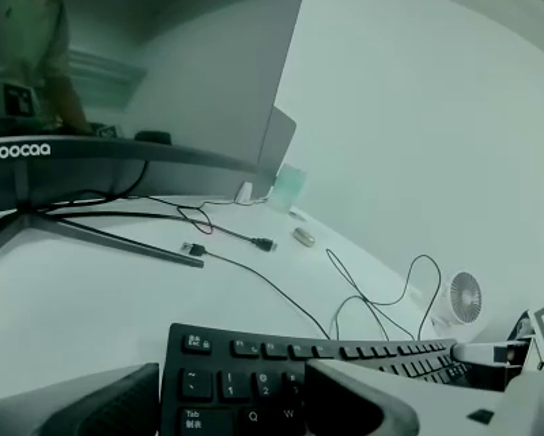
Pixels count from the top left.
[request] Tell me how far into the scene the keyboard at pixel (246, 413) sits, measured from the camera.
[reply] About 7.5 centimeters.
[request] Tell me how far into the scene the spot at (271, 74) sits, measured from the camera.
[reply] About 28.8 centimeters.
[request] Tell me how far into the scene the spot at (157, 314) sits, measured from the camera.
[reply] About 14.0 centimeters.
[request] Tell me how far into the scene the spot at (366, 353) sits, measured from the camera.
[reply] About 13.3 centimeters.
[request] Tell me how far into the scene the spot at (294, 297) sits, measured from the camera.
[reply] About 25.9 centimeters.
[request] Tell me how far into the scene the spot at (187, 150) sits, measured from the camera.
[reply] About 20.9 centimeters.
